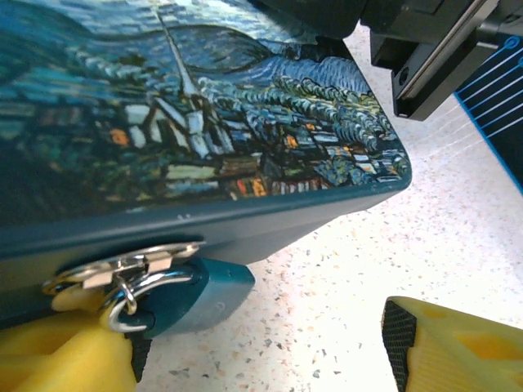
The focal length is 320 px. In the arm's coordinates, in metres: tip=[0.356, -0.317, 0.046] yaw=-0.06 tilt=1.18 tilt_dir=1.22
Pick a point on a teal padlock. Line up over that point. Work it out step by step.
Teal padlock: at (194, 297)
Spot straight below the gripper: (213, 332)
Offset right in the image ≈ -0.026 m
Offset up in the image ≈ -0.003 m
Image right, in the arm's axes = (cos(yaw), sin(yaw)) = (cos(-0.06), sin(-0.06)) = (0.998, -0.060)
Image up, in the arm's axes = (-sin(yaw), cos(yaw)) = (0.060, 0.998)
Move = offset right * image right + offset up * image up = -0.026 * (0.998, -0.060) + (-0.003) * (0.060, 0.998) = (-0.026, -0.001) m
Target = tip + move = (0.356, -0.317) + (-0.026, -0.001) = (0.330, -0.318) m
Length of the move = sqrt((-0.026)^2 + (-0.001)^2) = 0.026 m
Lined up before the move (within 0.02 m)? 0.026 >= 0.02, so no
